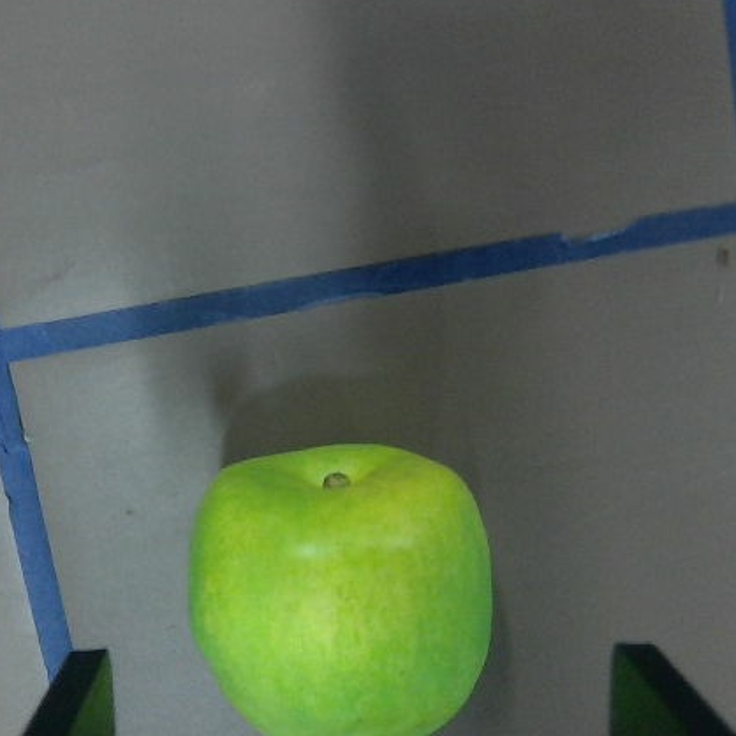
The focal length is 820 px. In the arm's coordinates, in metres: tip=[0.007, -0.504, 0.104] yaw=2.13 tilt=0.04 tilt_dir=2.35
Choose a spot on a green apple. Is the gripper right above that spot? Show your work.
Green apple: pixel (342, 573)
Where the gripper would land: (346, 617)
Offset right in the picture ≈ -0.001 m
Offset up in the picture ≈ 0.010 m
Picture right, in the arm's axes = (cos(yaw), sin(yaw)) = (cos(2.13), sin(2.13)) = (-0.531, 0.848)
Picture up, in the arm's axes = (-sin(yaw), cos(yaw)) = (-0.848, -0.531)
Move = offset right × picture right + offset up × picture up = -0.001 × (-0.531, 0.848) + 0.010 × (-0.848, -0.531) = (-0.008, -0.006) m
Target = tip + move = (0.007, -0.504) + (-0.008, -0.006) = (-0.001, -0.510) m
Distance to move = √((-0.008)² + (-0.006)²) = 0.010 m
Lined up (within 0.02 m)? 0.010 < 0.02, so yes
